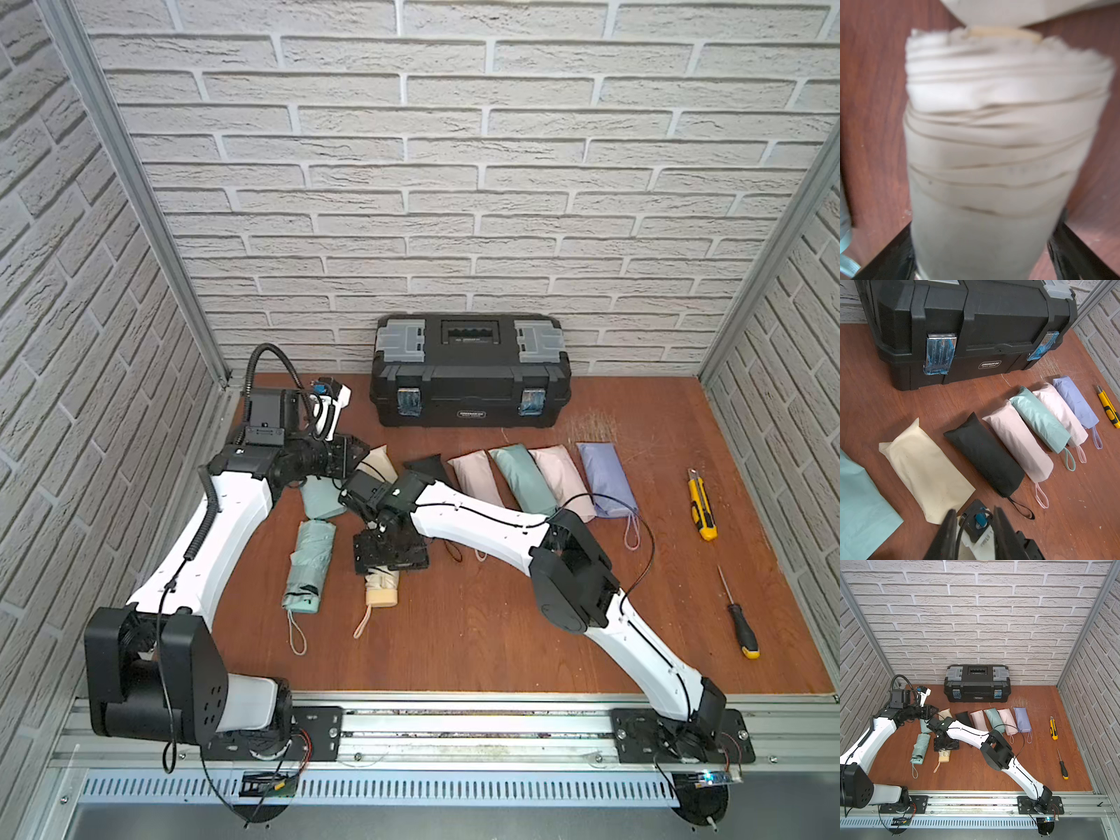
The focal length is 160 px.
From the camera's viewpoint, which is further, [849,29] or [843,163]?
[843,163]

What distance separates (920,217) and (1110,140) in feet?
0.297

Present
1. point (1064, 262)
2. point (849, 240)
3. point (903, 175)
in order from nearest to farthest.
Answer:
point (1064, 262) → point (903, 175) → point (849, 240)

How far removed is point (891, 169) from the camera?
0.357ft

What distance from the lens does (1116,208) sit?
0.264 feet

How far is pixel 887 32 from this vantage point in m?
0.075

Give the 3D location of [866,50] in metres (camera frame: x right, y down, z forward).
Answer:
(-0.056, -0.041, 0.080)

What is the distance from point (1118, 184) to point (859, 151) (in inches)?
6.09

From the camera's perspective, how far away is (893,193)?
0.118 m

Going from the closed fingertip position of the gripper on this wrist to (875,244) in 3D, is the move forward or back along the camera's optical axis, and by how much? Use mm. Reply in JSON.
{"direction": "forward", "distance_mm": 57}

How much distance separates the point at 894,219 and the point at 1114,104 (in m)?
0.160

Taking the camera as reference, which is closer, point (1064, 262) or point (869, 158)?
point (1064, 262)

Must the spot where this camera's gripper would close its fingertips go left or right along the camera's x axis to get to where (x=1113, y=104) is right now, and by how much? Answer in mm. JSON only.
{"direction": "right", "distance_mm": 50}

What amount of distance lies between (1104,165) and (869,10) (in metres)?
0.128

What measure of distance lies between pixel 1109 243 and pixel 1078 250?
4.2 centimetres

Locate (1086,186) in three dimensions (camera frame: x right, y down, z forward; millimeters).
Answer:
(57, 23, 80)

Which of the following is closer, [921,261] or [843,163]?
[921,261]

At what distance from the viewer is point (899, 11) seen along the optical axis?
0.229 ft

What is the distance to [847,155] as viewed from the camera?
4.49 inches

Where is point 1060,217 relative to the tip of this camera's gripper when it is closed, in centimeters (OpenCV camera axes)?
(3.9, -0.9, -0.9)

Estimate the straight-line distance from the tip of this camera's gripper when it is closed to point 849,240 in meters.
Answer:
0.127

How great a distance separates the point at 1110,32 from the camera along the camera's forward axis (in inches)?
2.13

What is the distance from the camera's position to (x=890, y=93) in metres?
0.086

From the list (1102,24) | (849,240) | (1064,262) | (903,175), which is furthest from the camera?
(849,240)

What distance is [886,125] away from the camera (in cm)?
9.5

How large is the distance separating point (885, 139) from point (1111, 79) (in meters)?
0.119

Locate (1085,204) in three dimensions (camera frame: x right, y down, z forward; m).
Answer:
(0.059, 0.034, 0.085)
